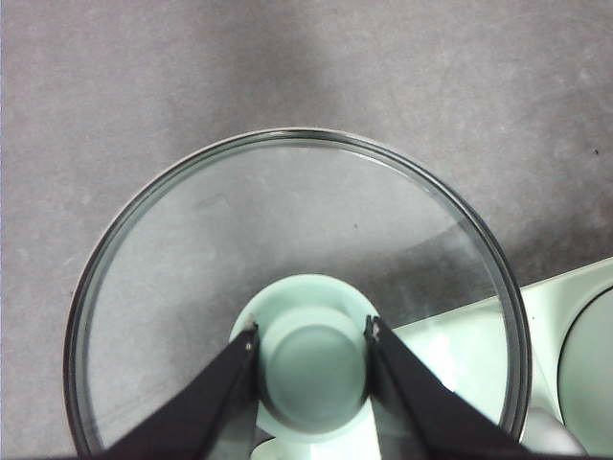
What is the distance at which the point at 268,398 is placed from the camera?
10.4 centimetres

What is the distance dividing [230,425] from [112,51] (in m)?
0.393

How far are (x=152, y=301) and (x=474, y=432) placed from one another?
0.320m

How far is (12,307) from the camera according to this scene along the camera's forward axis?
0.345 metres

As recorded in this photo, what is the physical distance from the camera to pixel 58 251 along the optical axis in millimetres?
354

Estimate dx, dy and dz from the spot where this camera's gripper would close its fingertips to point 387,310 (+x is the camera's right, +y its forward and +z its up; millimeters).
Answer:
(58, 225, -35)

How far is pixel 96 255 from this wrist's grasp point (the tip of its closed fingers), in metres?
0.076

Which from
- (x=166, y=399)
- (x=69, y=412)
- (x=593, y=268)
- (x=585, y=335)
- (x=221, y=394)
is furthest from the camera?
(x=166, y=399)

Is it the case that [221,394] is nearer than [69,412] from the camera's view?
Yes

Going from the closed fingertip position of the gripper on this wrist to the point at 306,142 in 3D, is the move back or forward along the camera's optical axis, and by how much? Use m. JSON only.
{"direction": "forward", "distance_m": 0.032}

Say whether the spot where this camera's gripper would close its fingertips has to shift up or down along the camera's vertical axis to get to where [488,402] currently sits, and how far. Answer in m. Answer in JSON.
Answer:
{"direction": "down", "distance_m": 0.061}

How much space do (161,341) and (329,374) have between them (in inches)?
10.88

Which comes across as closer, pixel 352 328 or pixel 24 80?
pixel 352 328

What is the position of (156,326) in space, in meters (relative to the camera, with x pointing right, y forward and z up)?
(-0.125, 0.347, -0.076)

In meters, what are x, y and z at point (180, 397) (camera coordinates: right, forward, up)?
(-0.025, 0.083, -0.032)

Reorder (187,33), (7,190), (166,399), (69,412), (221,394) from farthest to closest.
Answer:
(187,33) > (7,190) > (166,399) > (69,412) > (221,394)

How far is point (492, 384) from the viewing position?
9.19 inches

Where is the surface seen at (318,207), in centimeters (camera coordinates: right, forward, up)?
(0.4, 36.0, 1.9)

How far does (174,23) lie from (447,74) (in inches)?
9.85

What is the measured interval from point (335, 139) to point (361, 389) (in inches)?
3.49

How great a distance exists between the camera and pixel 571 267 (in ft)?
1.198

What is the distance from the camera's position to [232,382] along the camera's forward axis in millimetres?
89

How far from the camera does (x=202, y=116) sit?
14.94 inches

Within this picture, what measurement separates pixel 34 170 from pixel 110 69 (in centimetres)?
10.8

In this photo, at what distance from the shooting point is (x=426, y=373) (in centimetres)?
9.0

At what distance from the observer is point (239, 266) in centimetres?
35.3

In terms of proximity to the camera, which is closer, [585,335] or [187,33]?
[585,335]
